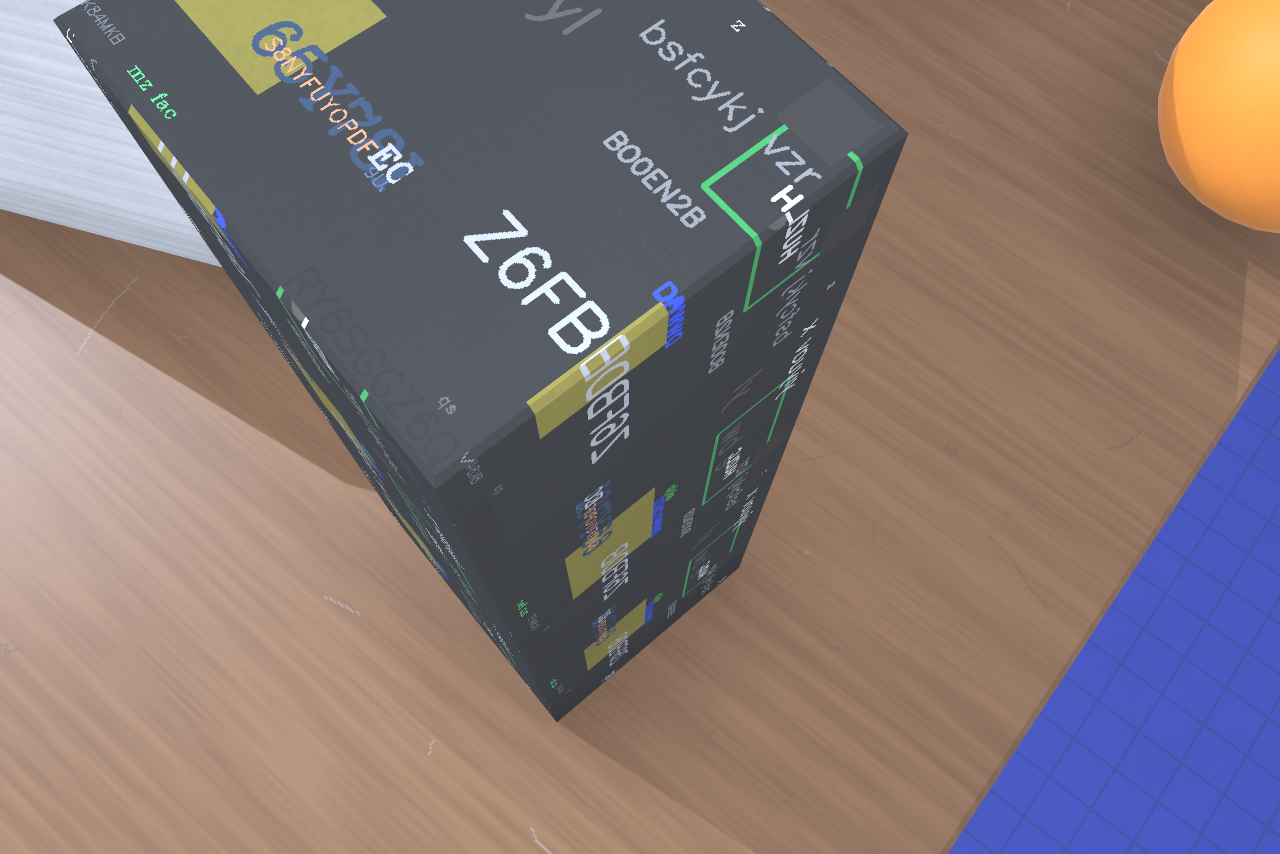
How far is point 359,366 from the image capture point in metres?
0.11

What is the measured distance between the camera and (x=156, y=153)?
124mm

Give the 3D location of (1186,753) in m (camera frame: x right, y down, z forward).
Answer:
(0.574, 0.343, 1.116)

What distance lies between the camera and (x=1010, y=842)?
1.08 metres

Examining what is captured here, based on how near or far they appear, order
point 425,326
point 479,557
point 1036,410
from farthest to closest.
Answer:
point 1036,410 → point 479,557 → point 425,326

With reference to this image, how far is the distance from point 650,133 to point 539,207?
0.01 m

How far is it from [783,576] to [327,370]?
19.8cm

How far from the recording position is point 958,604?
0.30 m

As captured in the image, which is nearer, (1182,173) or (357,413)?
(357,413)

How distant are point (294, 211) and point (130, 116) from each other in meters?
0.03

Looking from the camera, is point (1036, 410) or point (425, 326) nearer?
point (425, 326)

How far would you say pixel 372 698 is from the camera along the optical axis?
0.28 metres

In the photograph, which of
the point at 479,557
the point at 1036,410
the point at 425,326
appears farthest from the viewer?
the point at 1036,410

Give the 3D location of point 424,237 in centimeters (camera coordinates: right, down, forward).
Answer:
(-2.3, -2.0, 11.2)

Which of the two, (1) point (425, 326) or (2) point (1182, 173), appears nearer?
(1) point (425, 326)

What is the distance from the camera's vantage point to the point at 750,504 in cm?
23.2

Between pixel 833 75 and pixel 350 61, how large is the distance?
0.06 metres

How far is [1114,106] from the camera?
0.36 m

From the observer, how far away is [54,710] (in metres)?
0.28

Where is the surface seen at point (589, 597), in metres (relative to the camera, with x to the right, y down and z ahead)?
(-0.009, 0.030, 0.190)

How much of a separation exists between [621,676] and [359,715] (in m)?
0.07

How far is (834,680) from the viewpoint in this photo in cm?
28.8

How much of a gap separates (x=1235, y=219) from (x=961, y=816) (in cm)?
19.7
